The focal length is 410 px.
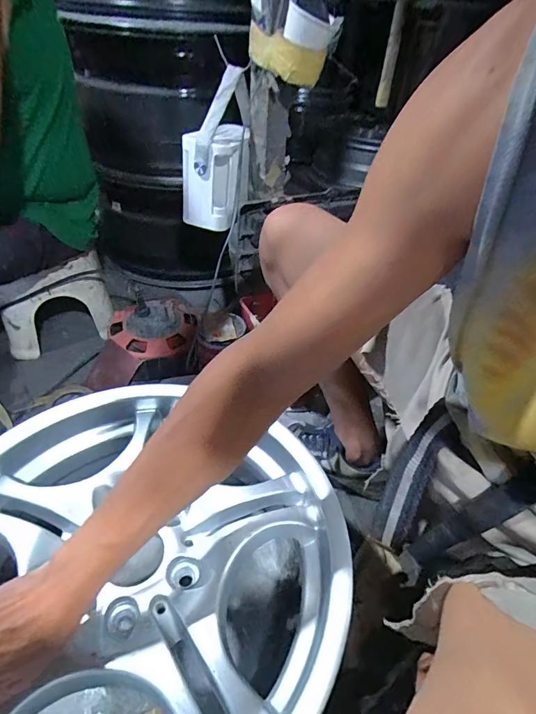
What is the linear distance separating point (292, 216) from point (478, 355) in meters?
0.32

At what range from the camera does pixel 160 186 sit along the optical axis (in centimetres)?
93.1

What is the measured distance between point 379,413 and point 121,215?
0.76m

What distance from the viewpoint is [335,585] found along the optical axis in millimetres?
410

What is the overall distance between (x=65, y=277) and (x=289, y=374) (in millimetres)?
676

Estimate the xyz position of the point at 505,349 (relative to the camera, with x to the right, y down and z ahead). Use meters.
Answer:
(0.156, -0.005, 0.268)

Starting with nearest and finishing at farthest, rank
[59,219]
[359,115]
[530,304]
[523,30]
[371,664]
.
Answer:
[523,30]
[530,304]
[371,664]
[59,219]
[359,115]

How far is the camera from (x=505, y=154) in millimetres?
183

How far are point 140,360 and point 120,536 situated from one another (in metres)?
0.52

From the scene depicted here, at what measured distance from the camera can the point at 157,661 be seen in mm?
365

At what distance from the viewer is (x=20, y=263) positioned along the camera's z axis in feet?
2.35

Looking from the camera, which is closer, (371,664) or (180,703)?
(180,703)

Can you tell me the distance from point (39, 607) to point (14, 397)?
1.860 feet

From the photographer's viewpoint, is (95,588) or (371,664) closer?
(95,588)

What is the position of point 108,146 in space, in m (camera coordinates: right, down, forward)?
(-0.347, -0.457, 0.884)

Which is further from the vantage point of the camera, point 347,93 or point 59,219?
point 347,93

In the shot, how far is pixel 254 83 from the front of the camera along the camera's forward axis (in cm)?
67.3

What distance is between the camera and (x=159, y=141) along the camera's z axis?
0.88 metres

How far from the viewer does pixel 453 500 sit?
376 mm

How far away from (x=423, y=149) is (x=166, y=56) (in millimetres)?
783

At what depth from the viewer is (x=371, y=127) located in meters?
1.37

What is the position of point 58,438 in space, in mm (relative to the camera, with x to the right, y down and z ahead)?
(-283, 109, 549)

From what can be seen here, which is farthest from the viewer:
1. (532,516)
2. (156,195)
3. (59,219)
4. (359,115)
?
(359,115)
